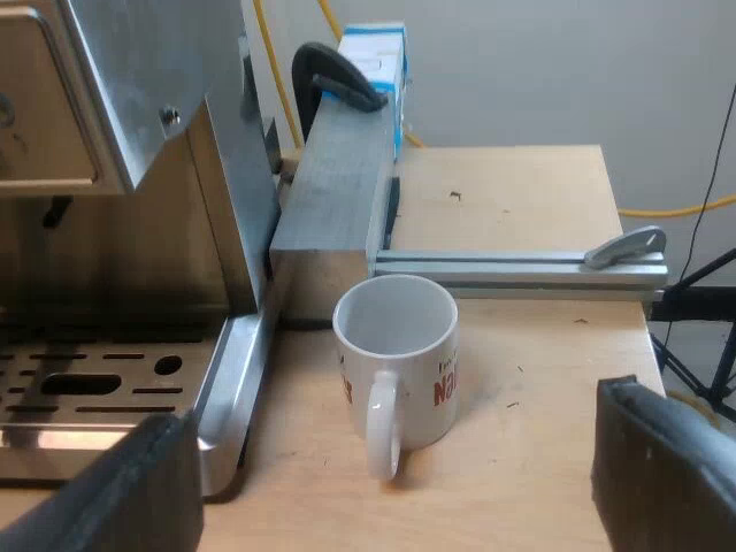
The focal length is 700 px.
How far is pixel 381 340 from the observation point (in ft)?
1.674

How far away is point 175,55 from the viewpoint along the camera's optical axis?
0.394 metres

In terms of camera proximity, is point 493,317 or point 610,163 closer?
point 493,317

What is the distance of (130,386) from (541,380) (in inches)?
11.52

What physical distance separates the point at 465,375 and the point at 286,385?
5.39 inches

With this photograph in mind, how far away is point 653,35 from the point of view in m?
1.149

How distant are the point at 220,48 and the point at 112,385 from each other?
0.780 ft

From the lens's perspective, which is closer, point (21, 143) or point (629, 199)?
point (21, 143)

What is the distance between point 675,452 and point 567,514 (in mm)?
383

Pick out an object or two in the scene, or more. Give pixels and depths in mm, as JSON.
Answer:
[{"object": "empty mug", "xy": [397, 345], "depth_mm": 515}]

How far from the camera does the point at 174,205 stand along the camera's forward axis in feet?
1.559

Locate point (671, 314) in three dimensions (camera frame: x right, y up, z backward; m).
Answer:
(0.655, -0.057, -1.584)

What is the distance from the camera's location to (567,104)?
1241 millimetres

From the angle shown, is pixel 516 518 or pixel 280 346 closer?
pixel 516 518

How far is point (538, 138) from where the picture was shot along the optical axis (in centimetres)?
128.8

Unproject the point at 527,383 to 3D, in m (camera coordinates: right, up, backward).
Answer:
(0.111, -0.071, -0.526)

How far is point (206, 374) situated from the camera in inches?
18.75

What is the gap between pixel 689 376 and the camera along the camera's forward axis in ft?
4.698
